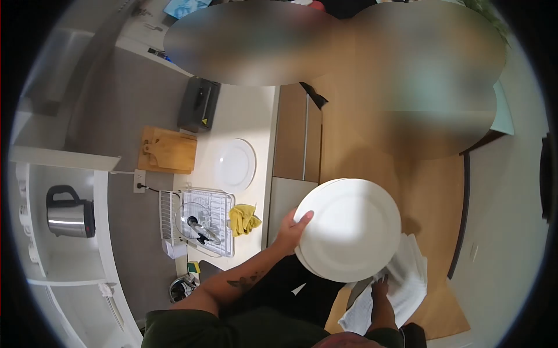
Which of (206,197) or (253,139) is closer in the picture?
(253,139)

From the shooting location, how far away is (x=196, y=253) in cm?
91.7

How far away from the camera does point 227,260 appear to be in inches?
31.62

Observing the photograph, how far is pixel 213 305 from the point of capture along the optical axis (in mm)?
253

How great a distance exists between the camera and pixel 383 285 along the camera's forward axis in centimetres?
54.1

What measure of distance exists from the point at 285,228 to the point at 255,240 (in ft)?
1.294

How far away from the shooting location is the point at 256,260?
0.358m

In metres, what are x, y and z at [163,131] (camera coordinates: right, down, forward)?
(-0.617, -0.249, 0.770)

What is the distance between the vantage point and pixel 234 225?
2.355 ft

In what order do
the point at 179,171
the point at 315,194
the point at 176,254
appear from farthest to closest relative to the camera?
the point at 179,171 → the point at 176,254 → the point at 315,194

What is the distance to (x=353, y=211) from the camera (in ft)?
1.227

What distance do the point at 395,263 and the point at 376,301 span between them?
0.191 metres

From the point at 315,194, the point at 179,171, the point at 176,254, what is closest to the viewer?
the point at 315,194

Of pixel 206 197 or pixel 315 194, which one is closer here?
pixel 315 194

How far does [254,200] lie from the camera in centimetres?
73.1

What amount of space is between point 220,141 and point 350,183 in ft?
2.260

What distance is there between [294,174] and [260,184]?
33.6cm

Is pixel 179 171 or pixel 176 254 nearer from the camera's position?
pixel 176 254

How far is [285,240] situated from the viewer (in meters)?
0.375

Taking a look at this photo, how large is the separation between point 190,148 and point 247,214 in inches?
20.88

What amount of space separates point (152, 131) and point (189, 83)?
1.093ft

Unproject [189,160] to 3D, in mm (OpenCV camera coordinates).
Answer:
(-514, -100, 909)

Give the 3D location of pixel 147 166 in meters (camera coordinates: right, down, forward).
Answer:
(-0.693, -0.063, 0.743)
